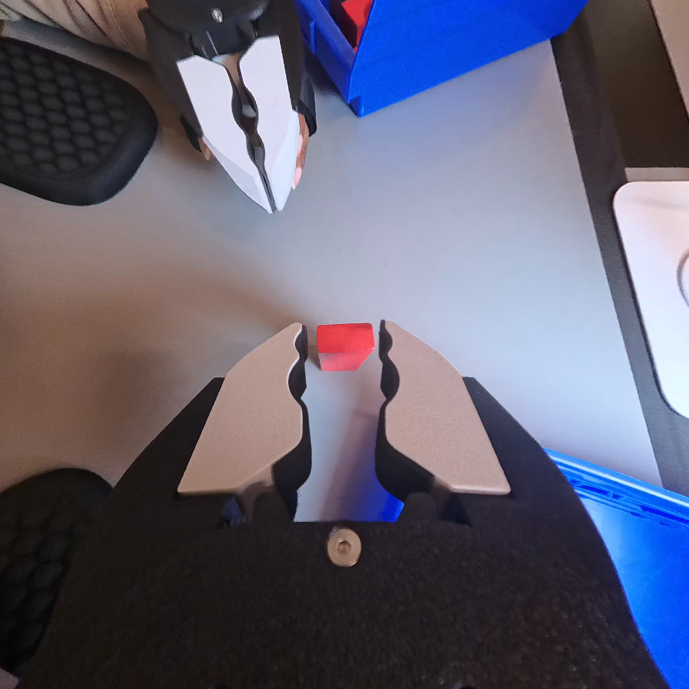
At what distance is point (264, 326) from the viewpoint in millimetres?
239

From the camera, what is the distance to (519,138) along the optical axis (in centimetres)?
29.0

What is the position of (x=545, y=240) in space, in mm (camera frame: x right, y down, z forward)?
(188, -97, 270)

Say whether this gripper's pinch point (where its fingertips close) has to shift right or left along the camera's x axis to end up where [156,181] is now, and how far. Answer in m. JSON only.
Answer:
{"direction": "left", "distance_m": 0.167}

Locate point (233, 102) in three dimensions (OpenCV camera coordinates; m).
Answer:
(-0.068, -0.148, 0.176)

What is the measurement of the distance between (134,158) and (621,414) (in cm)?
46.9

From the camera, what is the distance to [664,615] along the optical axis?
0.694ft

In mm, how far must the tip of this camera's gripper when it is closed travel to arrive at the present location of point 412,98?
291

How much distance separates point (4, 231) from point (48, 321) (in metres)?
0.09

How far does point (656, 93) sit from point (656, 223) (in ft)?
0.54

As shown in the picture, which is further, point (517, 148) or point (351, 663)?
point (517, 148)

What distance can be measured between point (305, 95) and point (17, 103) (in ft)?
0.79

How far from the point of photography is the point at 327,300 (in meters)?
0.25

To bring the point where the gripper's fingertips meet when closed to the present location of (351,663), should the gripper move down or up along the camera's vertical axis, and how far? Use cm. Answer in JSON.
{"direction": "down", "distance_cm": 5.0}

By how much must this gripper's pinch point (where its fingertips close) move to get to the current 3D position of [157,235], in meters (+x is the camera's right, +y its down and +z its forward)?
(-0.161, -0.085, 0.104)

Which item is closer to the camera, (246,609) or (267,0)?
(246,609)

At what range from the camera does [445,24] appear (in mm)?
233

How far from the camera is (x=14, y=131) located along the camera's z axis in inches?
9.32

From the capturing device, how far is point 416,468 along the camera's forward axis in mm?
66

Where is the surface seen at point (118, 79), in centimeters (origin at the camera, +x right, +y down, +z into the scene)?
(-19.8, -23.2, 25.4)

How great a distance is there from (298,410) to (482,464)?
0.158ft

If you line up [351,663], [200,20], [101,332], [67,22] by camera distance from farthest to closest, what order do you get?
[67,22] → [101,332] → [200,20] → [351,663]

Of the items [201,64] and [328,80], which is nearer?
[201,64]

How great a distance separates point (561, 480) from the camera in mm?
64

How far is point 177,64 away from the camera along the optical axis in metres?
0.17

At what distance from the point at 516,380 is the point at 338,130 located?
0.928 feet

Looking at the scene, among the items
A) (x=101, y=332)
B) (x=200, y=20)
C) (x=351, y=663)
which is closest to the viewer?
(x=351, y=663)
